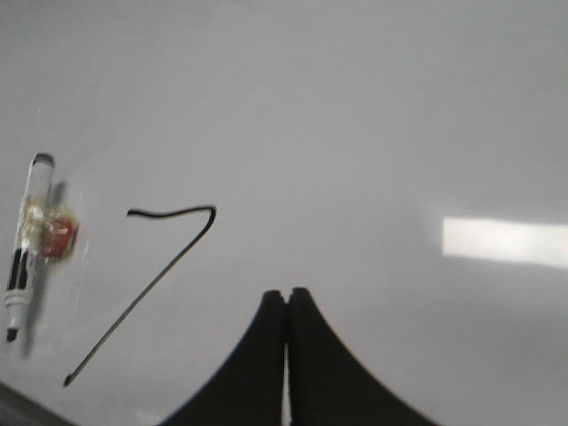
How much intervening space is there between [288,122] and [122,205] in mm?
126

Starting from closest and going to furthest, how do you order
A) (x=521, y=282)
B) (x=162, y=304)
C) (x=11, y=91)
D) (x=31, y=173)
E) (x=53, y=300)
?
(x=521, y=282)
(x=162, y=304)
(x=53, y=300)
(x=31, y=173)
(x=11, y=91)

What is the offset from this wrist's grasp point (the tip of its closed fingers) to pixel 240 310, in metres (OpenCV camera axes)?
(-0.025, 0.022, 0.102)

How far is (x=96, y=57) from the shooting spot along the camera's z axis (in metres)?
0.42

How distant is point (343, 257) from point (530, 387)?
0.09 metres

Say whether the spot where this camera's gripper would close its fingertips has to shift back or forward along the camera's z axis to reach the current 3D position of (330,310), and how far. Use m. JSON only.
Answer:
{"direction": "forward", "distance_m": 0.085}

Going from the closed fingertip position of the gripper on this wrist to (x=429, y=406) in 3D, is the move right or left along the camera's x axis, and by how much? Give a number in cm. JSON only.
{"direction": "right", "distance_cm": 5.4}

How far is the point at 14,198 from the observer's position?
361mm

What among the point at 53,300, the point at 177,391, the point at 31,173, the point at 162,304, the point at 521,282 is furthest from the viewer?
the point at 31,173

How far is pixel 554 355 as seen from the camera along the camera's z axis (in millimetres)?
163

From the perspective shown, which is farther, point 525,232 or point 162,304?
point 162,304

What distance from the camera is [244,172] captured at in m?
0.27

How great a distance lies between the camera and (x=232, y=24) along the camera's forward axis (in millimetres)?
351

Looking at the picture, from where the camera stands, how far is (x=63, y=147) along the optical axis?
367 mm

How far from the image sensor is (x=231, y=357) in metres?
0.08

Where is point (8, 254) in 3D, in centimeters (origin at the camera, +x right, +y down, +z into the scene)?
(-20.4, 3.7, 32.0)

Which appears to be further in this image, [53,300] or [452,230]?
[53,300]

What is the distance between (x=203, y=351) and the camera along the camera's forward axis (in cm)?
21.6

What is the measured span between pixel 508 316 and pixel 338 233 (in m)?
0.08

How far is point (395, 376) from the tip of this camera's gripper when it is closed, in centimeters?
8.4

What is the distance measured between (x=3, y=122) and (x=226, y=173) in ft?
1.01

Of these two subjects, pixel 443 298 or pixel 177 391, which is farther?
pixel 177 391

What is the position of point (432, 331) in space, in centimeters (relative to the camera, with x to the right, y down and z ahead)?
(6.0, 5.3, 18.2)

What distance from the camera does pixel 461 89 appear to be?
0.766 feet

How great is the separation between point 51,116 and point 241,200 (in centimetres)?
25.2

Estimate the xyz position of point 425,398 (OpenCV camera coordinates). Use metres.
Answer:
(0.054, 0.076, 0.171)

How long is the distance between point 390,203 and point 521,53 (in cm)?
10.8
